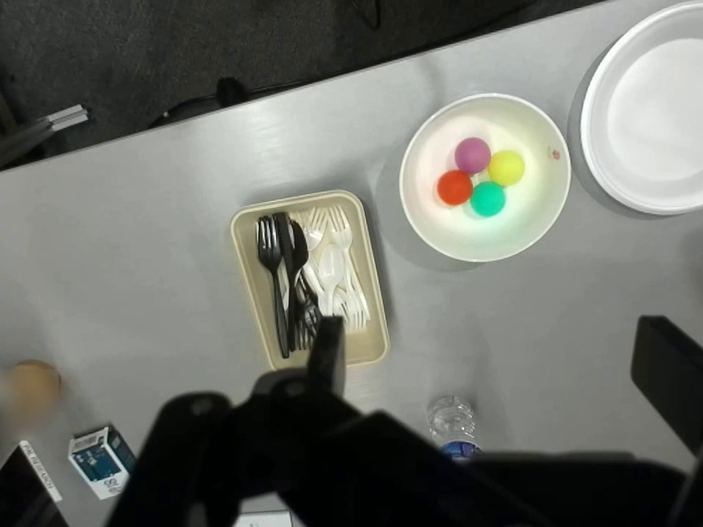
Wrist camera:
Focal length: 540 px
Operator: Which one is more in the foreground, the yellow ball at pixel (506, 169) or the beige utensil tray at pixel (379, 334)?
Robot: yellow ball
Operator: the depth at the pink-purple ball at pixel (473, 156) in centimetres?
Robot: 57.7
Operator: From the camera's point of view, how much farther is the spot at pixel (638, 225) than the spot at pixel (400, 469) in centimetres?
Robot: 54.7
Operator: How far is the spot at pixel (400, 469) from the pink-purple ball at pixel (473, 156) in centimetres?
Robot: 53.0
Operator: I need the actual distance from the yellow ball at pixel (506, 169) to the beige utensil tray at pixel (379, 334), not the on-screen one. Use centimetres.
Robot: 25.4
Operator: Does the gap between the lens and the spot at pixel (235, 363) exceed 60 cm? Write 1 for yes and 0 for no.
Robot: 1
